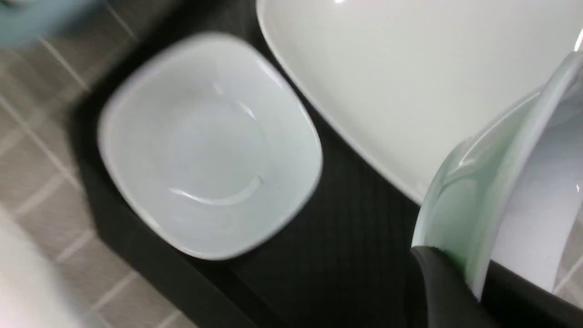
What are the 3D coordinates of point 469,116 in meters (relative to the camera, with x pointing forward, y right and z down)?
(0.313, 0.134, -0.040)

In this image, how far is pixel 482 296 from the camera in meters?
0.091

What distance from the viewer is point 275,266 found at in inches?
11.31

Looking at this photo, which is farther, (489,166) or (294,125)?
(294,125)

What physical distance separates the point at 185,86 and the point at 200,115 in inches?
0.83

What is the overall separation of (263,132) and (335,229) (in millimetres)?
87

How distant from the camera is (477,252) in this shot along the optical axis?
0.094m

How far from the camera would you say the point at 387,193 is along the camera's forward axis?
0.302m

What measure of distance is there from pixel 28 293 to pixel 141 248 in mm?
81

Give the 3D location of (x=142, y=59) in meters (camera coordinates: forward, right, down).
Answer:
(0.268, -0.098, -0.071)

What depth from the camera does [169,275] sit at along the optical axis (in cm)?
25.6

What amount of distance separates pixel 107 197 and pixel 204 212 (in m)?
0.059

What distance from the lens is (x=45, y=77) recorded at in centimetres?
26.8

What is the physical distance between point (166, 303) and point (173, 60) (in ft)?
0.526

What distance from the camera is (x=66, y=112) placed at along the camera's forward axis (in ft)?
0.886

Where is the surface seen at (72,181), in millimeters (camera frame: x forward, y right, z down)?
(271, -145, 8)

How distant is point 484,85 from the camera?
1.033ft

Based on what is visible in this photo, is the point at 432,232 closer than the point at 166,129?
Yes

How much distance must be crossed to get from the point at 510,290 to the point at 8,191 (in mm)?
288

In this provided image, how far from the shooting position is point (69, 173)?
27.0 centimetres

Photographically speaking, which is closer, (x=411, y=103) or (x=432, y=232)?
(x=432, y=232)
